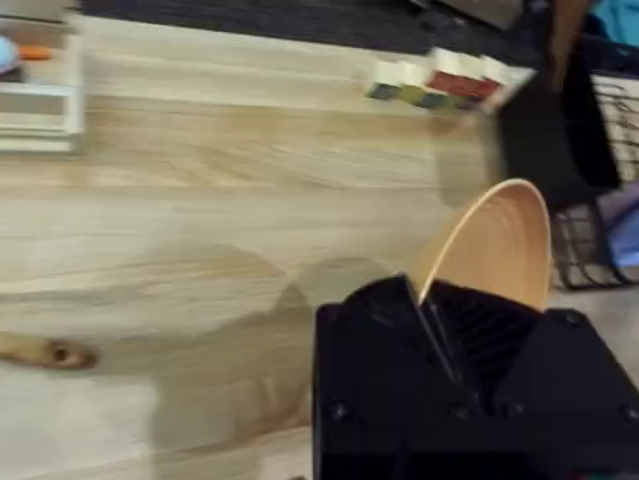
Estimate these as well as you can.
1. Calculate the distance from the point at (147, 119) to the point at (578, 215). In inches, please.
20.3 in
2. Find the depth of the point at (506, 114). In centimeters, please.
56.2 cm
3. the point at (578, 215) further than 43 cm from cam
Yes
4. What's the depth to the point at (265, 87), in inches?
20.5 in
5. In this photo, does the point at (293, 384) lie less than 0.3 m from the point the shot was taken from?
No
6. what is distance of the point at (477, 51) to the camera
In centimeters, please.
196.6 cm
